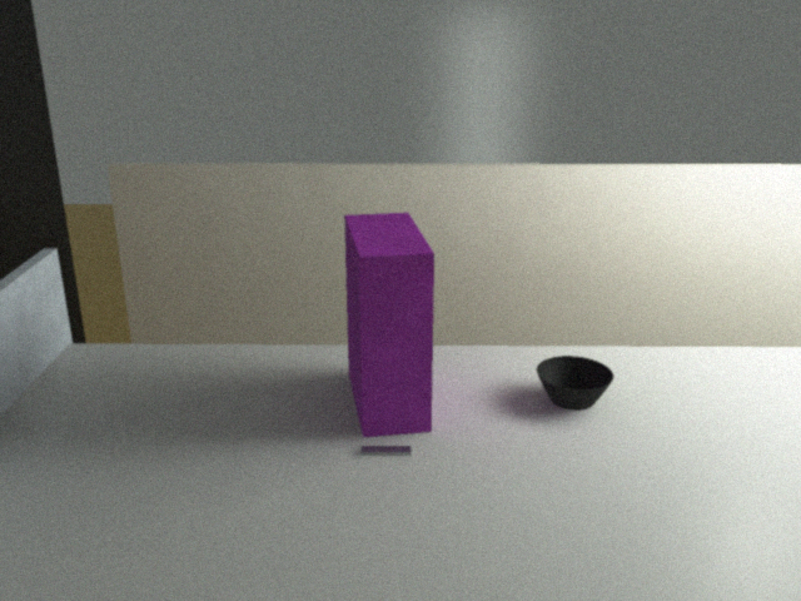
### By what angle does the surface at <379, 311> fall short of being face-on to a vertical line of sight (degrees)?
90

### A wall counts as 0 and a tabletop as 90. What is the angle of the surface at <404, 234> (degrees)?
90

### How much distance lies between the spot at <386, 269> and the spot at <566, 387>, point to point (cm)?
37.0

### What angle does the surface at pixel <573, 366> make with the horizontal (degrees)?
64

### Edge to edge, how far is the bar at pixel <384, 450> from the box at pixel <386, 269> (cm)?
2.6

